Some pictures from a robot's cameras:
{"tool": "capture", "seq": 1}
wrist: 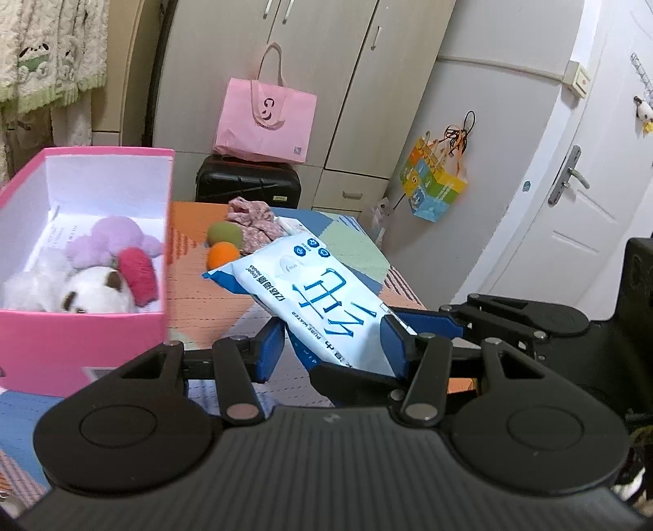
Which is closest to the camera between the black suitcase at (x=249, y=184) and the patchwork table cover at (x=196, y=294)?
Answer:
patchwork table cover
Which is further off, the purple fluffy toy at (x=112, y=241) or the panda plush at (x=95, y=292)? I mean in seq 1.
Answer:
purple fluffy toy
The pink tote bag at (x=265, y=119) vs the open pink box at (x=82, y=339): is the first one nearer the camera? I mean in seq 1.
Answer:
No.
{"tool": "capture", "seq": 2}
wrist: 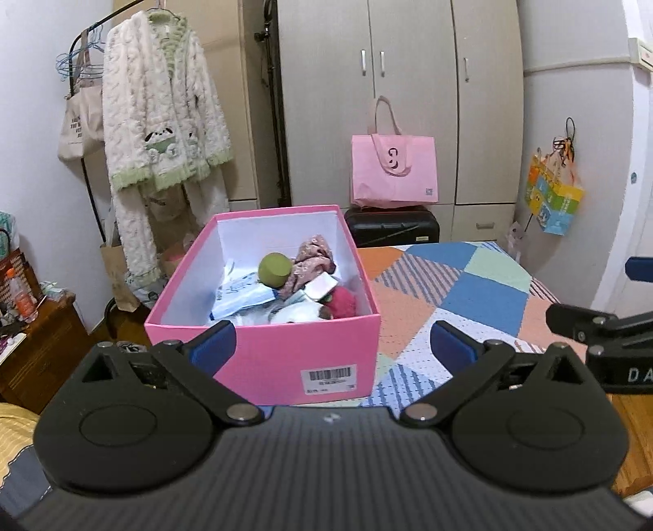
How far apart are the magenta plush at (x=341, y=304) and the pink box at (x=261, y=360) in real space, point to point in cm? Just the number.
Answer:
13.8
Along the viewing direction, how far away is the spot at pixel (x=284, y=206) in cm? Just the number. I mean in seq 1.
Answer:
102.5
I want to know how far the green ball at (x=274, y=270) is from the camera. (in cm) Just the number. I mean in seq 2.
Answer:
35.3
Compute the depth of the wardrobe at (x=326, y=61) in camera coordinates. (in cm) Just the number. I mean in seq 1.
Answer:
97.0
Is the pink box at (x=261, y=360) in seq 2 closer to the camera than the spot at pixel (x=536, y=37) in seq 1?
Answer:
Yes.
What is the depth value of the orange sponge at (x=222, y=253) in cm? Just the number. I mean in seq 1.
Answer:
33.7
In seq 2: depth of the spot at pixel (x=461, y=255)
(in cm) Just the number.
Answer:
54.5
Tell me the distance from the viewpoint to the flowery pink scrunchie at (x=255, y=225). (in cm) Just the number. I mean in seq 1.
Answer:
42.3
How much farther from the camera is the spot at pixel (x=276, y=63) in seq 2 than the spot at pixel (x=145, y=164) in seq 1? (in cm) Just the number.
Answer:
74.0
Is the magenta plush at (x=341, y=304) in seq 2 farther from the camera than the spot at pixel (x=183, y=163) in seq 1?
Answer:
No.
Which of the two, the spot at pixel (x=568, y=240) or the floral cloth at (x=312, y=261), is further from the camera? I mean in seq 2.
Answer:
spot at pixel (x=568, y=240)
